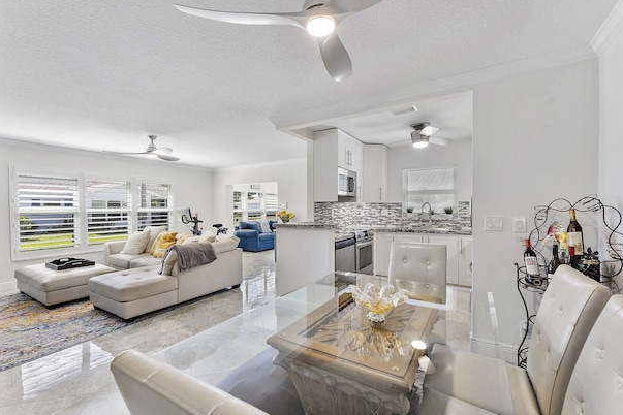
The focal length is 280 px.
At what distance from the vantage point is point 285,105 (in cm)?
322

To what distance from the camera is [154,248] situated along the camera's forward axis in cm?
501

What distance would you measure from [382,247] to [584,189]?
232 cm

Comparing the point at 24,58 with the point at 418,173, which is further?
the point at 418,173

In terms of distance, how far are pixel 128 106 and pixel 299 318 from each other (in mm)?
3077

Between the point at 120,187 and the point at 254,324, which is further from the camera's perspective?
the point at 120,187

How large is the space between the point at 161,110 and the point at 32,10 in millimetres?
1749

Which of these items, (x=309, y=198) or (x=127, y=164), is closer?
(x=309, y=198)

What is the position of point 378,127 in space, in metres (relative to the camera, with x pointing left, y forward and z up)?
(-1.00, 4.14, 1.19)

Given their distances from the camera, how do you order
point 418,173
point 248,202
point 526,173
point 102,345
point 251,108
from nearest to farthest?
point 526,173 < point 102,345 < point 251,108 < point 418,173 < point 248,202

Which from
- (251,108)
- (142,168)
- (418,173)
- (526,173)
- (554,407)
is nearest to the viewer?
(554,407)

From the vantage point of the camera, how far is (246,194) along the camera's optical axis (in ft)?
32.3

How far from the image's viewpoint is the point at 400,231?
153 inches

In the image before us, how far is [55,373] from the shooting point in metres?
2.21

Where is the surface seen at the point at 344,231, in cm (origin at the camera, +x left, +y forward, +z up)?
(-51, 432, -38)

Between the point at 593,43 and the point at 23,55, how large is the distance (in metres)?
4.07

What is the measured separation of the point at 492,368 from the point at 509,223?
4.42 feet

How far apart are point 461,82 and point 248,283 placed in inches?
160

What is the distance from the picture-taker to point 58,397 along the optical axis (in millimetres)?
1919

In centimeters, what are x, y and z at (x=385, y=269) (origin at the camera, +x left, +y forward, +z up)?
(-108, 404, -90)

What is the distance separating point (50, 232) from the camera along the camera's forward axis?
5.05 m

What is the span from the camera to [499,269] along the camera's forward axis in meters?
2.31

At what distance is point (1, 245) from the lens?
14.8ft
